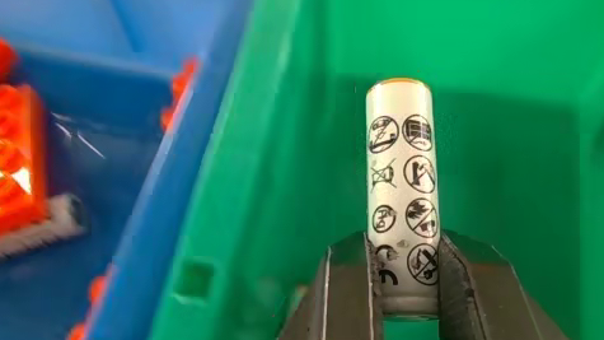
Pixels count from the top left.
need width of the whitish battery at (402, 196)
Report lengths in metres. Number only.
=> 0.013
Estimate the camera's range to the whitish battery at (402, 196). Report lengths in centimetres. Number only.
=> 9.4
